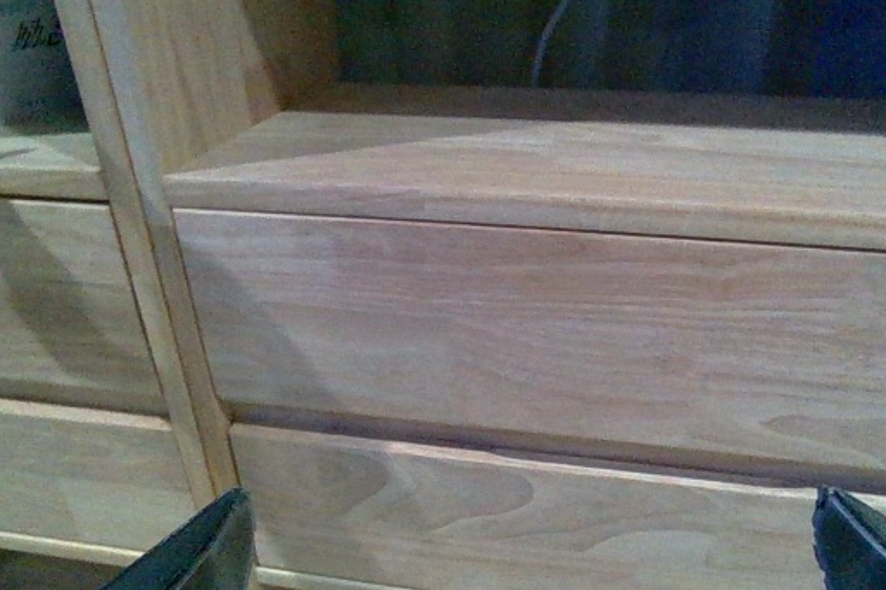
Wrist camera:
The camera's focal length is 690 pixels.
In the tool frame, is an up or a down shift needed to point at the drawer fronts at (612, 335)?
down
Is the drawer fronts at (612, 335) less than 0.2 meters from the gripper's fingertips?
nope
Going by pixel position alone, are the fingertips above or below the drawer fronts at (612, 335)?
below
